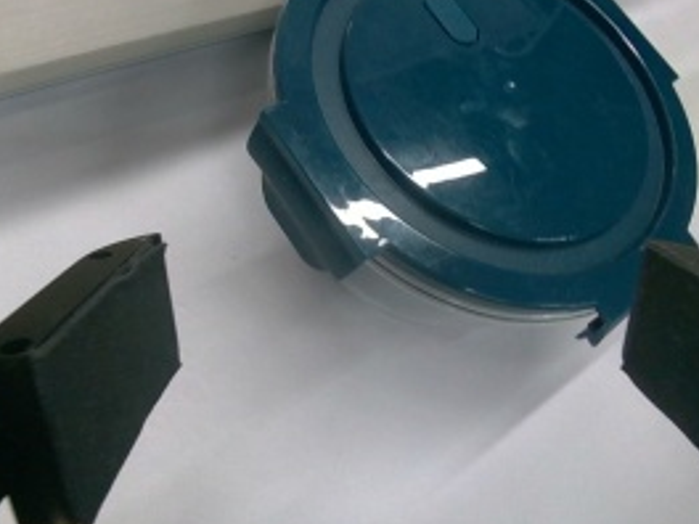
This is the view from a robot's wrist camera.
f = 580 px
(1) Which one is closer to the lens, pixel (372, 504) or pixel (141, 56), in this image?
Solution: pixel (372, 504)
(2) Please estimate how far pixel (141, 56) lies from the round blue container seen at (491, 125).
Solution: 13.8cm
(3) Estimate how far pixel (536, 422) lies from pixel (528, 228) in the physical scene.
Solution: 9.0cm
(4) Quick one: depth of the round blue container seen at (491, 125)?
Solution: 17.6cm
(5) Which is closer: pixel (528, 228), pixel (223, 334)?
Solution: pixel (528, 228)
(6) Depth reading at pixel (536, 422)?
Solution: 21.6cm
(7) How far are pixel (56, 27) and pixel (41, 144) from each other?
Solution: 4.3cm
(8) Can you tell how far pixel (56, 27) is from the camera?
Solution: 21.2cm
